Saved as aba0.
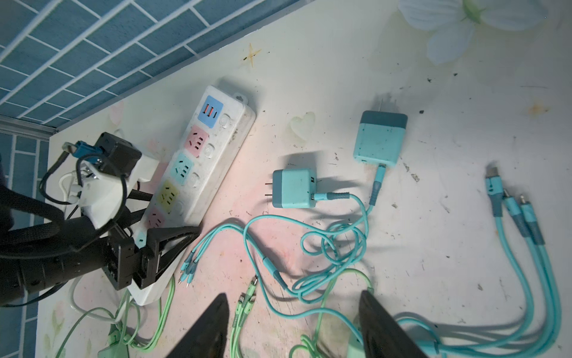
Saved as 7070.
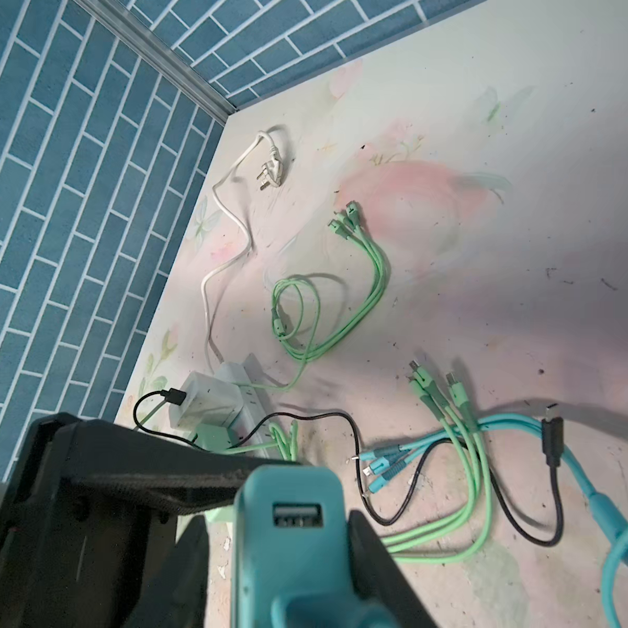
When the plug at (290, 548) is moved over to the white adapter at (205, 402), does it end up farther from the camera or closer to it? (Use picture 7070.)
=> farther
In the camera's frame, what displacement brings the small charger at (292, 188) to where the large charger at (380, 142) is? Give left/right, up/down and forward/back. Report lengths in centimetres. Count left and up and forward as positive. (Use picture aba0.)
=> -8.3, 4.1, -3.0
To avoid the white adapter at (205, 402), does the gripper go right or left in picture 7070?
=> right
